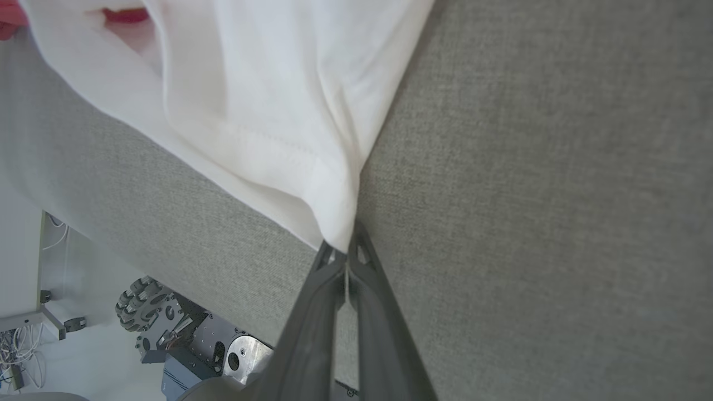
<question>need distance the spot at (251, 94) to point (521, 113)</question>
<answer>9.0 centimetres.</answer>
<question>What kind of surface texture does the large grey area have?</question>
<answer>It has a fine, woven fabric texture.</answer>
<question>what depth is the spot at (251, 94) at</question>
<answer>10.3 centimetres.</answer>
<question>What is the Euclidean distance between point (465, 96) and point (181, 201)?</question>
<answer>13.9 centimetres.</answer>
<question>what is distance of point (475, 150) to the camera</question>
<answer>7.6 centimetres.</answer>
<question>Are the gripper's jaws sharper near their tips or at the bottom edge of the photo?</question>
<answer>They are sharper near their tips and blurrier towards the bottom edge.</answer>
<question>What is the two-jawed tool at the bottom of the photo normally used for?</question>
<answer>It is used for gripping and holding objects.</answer>
